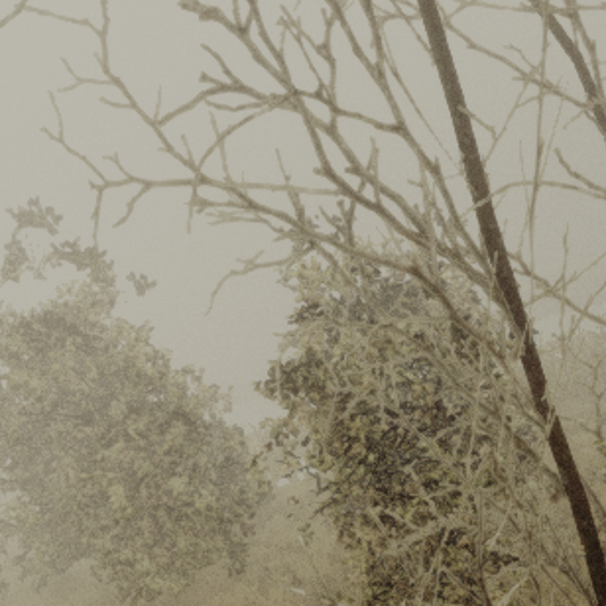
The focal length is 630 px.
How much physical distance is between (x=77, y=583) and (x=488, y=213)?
12340 millimetres

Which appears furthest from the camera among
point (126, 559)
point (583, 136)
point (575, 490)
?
point (583, 136)

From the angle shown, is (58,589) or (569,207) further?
(569,207)

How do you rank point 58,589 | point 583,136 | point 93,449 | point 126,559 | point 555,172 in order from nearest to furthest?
1. point 126,559
2. point 93,449
3. point 58,589
4. point 583,136
5. point 555,172

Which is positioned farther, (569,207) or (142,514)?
(569,207)

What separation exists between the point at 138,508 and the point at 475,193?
842 cm

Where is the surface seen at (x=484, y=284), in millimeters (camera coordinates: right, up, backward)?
(1011, 66, -3877)

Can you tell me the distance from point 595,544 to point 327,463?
283 cm

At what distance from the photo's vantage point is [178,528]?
30.4ft

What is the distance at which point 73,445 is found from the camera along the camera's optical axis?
30.4ft

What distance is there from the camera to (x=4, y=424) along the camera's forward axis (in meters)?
10.5

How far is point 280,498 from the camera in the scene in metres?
14.8

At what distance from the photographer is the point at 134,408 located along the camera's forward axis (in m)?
8.96

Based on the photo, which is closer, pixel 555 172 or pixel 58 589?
pixel 58 589

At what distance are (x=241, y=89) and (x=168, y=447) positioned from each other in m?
5.72

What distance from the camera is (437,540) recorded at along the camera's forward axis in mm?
6170

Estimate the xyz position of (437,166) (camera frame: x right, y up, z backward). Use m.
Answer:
(0.64, 0.64, -3.43)

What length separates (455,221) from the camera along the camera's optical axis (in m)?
3.49

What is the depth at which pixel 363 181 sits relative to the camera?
412 cm

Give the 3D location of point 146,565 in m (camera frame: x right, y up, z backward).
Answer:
(-2.45, -4.12, -9.10)

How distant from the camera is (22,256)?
989 centimetres
